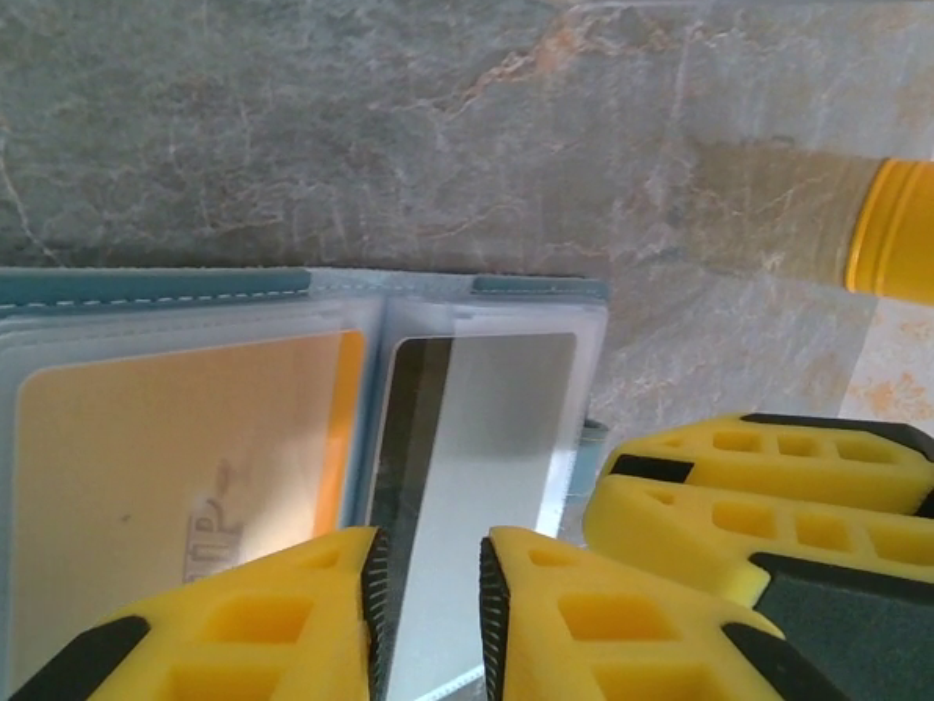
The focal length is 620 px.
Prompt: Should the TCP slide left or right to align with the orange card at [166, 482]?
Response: left

